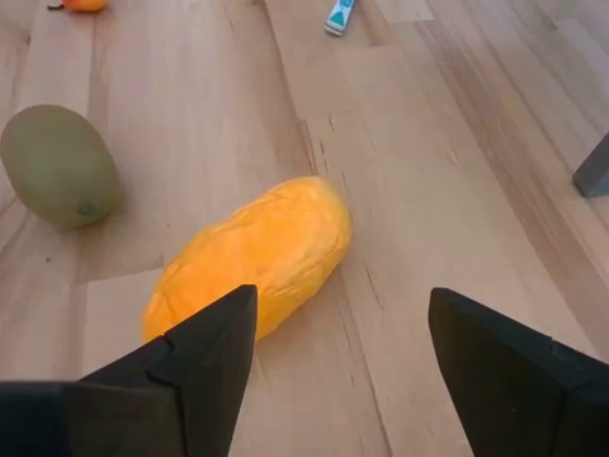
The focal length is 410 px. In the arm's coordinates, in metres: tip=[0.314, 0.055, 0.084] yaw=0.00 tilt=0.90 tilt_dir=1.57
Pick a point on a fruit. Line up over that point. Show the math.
Fruit: pixel (55, 156)
Going straight down, the gripper lands at: (335, 378)
Error right in the image: about -0.136 m
Error up in the image: about 0.093 m
Image right, in the arm's axes = (cos(yaw), sin(yaw)) = (cos(0.00), sin(0.00)) = (1.000, 0.000)
Image up, in the arm's axes = (-sin(yaw), cos(yaw)) = (0.000, 1.000)
Move = error right * image right + error up * image up = -0.136 * (1.000, 0.000) + 0.093 * (0.000, 1.000) = (-0.136, 0.093) m
New position = tip + move = (0.314, 0.055) + (-0.136, 0.093) = (0.178, 0.148) m
Distance to move = sqrt((-0.136)^2 + 0.093^2) = 0.165 m
Lined up to begin with (within 0.02 m)? 0.165 >= 0.02, so no
